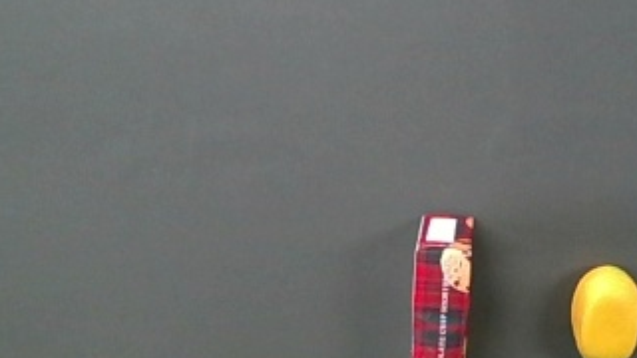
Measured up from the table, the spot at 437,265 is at 86 mm.
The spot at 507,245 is 0 mm above the table.
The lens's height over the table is 613 mm.
